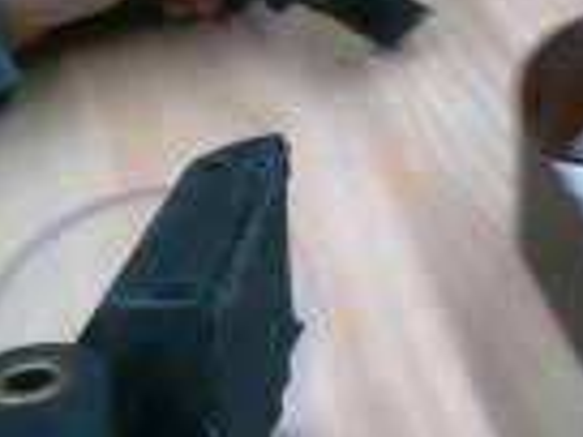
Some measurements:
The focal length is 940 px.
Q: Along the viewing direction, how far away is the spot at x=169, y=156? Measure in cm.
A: The spot at x=169, y=156 sits about 36.1 centimeters away.
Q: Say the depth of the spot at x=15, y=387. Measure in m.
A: It's 0.069 meters away.
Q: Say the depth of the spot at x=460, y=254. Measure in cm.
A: Depth: 30.9 centimeters.
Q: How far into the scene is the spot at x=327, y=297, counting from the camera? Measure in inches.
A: That's 12.1 inches.
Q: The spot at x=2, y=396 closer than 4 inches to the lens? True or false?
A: true
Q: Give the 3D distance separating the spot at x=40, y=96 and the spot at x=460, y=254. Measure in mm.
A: approx 191 millimeters
